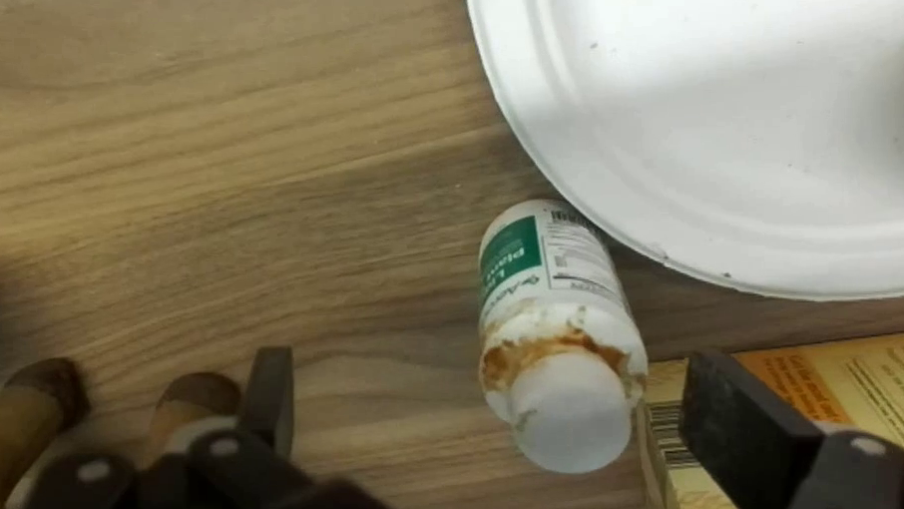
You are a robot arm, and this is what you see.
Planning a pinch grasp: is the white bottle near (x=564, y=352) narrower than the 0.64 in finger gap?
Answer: Nope
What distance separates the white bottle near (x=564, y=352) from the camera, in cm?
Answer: About 17.3 cm
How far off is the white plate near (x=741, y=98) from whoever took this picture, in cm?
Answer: About 21.8 cm
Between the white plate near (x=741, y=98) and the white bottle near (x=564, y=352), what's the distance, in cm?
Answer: About 10.7 cm
